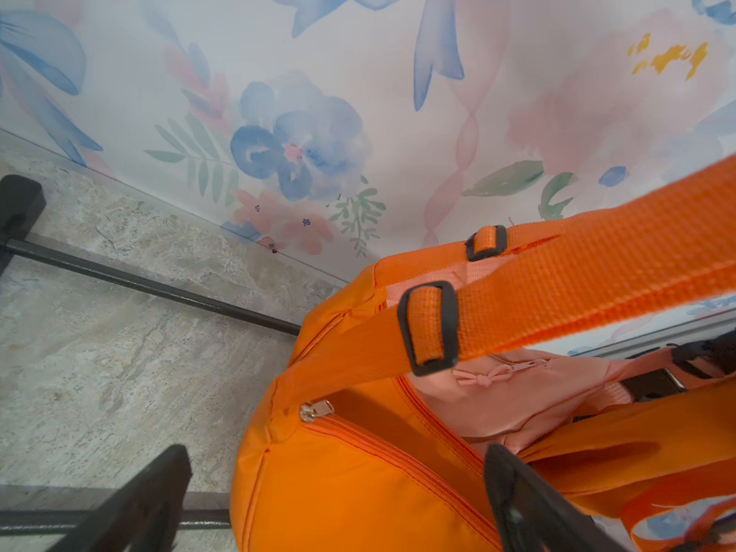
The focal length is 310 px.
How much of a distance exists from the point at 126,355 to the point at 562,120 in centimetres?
48.3

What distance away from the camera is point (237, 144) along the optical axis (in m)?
0.330

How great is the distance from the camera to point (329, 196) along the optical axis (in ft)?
1.290

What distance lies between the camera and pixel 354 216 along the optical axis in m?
0.423

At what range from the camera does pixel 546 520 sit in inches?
2.77

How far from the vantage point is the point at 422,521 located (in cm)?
21.9

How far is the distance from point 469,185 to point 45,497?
482mm

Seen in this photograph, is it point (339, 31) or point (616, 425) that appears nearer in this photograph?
point (616, 425)

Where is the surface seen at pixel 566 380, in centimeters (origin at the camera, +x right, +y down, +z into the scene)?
(17.2, 8.7, 28.9)

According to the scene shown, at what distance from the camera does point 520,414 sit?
29.2 cm

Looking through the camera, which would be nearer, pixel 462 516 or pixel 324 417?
pixel 324 417

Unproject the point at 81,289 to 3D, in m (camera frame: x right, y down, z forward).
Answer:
(-0.273, 0.012, 0.267)

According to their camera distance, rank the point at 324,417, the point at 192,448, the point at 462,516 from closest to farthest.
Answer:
the point at 324,417, the point at 462,516, the point at 192,448

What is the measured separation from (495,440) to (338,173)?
306 mm

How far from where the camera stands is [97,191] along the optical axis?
1.034ft

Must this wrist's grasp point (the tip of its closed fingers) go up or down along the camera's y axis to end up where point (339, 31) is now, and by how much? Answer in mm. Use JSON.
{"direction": "up", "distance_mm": 244}

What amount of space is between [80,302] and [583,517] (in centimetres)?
37.1

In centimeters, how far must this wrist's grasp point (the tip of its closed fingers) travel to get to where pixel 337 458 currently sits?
12.4

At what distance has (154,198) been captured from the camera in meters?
0.355

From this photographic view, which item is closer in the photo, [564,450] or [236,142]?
[564,450]

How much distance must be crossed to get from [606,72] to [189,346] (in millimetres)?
472

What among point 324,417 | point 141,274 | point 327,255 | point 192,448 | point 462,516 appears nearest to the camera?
point 324,417

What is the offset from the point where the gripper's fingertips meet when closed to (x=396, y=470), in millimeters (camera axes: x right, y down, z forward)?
(28, 73, 119)

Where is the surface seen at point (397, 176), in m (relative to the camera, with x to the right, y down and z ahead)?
(0.033, -0.111, 0.379)

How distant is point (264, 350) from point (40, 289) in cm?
21.5

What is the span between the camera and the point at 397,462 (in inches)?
8.23

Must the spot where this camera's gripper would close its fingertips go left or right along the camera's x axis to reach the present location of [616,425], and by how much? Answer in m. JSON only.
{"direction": "right", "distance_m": 0.186}
